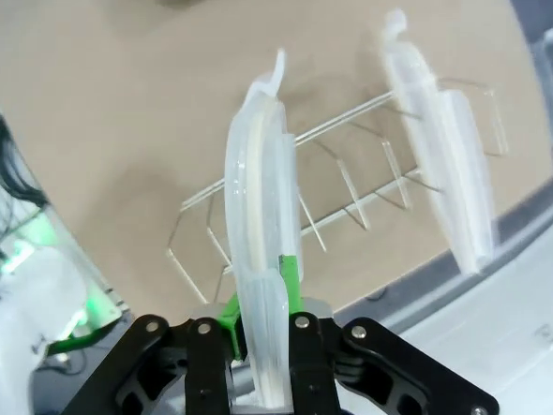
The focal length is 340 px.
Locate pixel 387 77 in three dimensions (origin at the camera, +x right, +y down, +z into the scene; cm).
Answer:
(11.4, -13.4, 32.2)

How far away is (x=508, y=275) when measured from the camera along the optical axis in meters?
1.338

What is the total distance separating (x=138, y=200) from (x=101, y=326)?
0.358m

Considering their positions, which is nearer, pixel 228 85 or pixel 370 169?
pixel 228 85

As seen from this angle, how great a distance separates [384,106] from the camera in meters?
0.331

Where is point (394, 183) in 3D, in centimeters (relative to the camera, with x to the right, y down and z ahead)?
(12.9, -2.7, 35.9)

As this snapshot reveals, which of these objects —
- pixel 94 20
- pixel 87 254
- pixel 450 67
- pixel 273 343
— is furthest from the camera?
pixel 87 254

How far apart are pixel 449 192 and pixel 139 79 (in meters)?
0.294

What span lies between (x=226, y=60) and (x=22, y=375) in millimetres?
469

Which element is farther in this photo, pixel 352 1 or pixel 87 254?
pixel 87 254

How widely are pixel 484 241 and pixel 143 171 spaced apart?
31.6 centimetres

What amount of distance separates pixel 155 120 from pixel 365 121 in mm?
212

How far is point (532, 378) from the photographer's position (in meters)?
0.863

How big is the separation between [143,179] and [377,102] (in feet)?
0.833

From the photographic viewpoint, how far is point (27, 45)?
0.901ft

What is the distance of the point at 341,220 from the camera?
37.0cm

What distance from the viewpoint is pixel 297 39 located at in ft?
0.996

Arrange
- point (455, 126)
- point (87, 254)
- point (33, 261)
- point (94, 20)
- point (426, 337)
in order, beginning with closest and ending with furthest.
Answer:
1. point (455, 126)
2. point (94, 20)
3. point (87, 254)
4. point (33, 261)
5. point (426, 337)

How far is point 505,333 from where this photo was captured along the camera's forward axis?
1109mm

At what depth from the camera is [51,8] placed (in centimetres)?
26.5

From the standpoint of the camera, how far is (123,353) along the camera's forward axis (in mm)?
93

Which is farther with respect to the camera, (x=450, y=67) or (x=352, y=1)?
(x=450, y=67)

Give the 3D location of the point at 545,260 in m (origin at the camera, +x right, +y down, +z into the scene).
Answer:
(1.278, 0.253, 1.249)
